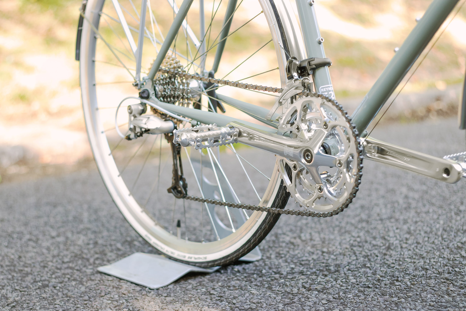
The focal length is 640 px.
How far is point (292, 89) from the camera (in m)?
0.976
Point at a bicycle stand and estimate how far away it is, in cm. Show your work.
Pixel: (158, 268)
Endpoints: (98, 270), (260, 257)
Size in pixels = sqrt((260 - 98)**2 + (270 - 257)**2) = 163 px
Physical size ~ 31.3 cm
Distance from the camera = focal length * physical size / size in pixels = 640 * 31.3 / 163 = 122.9 cm
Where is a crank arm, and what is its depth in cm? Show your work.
Pixel: (284, 146)
Endpoints: (228, 124), (336, 162)
Size in pixels = sqrt((336 - 228)**2 + (162 - 124)**2) = 114 px
Physical size ~ 17.6 cm
Distance from the camera = focal length * physical size / size in pixels = 640 * 17.6 / 114 = 98.8 cm
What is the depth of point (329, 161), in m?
0.928
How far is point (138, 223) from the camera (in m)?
1.289
